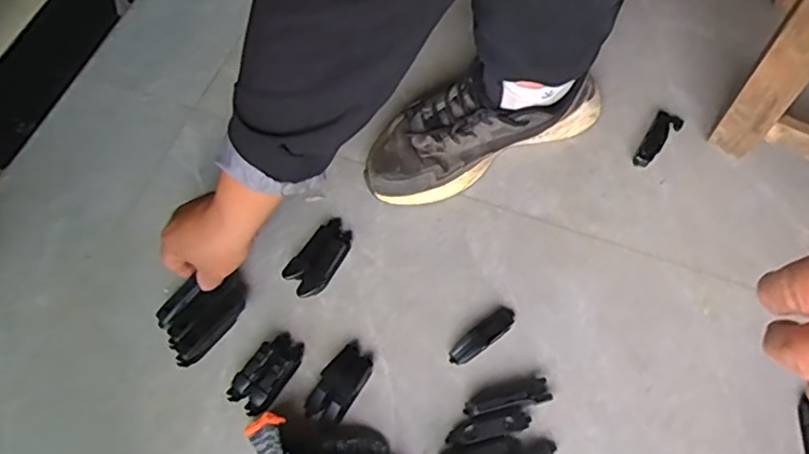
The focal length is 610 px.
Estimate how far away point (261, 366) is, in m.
0.601
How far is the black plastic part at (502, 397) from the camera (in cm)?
59.0
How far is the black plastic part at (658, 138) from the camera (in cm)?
71.6
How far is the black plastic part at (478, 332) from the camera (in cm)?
62.2
